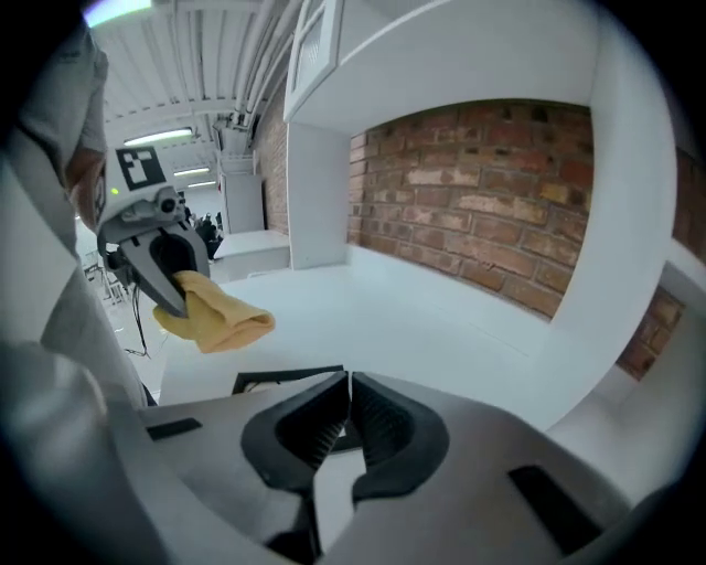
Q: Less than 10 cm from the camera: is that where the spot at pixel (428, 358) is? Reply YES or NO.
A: NO
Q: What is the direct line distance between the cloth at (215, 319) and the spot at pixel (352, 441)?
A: 18.8 cm
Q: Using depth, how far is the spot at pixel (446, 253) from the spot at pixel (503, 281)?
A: 17.3 cm
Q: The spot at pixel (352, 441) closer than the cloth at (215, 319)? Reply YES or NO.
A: NO
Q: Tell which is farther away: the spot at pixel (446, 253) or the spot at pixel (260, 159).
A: the spot at pixel (260, 159)
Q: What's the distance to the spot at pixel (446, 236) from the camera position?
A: 42.5 cm
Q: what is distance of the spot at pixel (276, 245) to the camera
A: 108.5 cm
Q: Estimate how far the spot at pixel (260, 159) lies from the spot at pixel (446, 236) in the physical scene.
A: 295.8 cm
